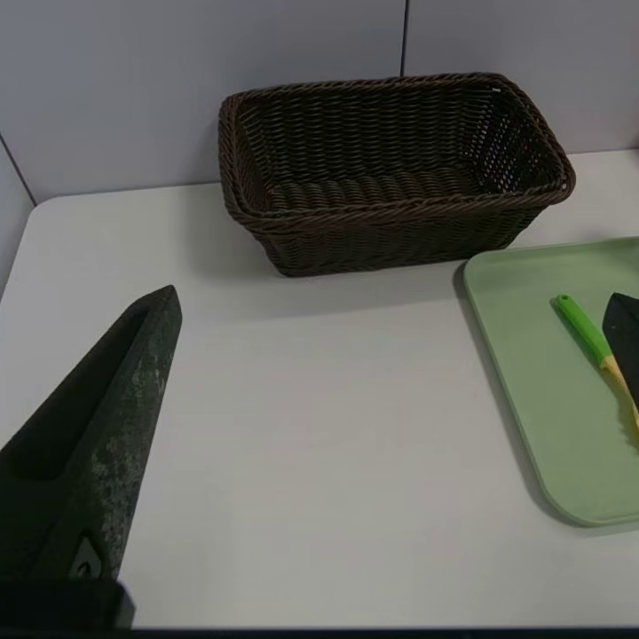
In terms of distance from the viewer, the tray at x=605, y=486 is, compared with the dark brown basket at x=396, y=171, closer.
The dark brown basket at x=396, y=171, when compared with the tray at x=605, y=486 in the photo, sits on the left.
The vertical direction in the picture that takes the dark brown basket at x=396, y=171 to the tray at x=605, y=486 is down.
